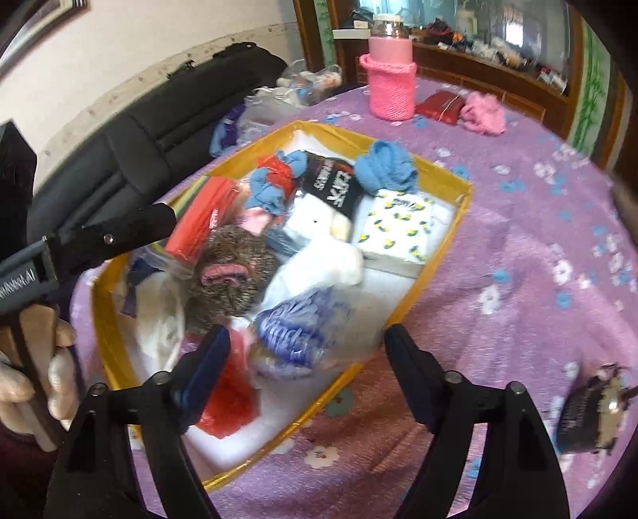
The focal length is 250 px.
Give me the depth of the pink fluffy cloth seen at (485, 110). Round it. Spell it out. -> twenty-eight centimetres
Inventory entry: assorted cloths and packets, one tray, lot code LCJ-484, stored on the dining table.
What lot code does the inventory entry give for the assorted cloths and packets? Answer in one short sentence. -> The lot code is LCJ-484.
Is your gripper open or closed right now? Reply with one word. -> Open
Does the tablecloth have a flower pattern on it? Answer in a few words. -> Yes, it has flowers.
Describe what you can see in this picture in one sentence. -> A yellow-rimmed box full of rolled cloths and plastic-wrapped items sits on a purple floral tablecloth, with black gripper jaws in the foreground.
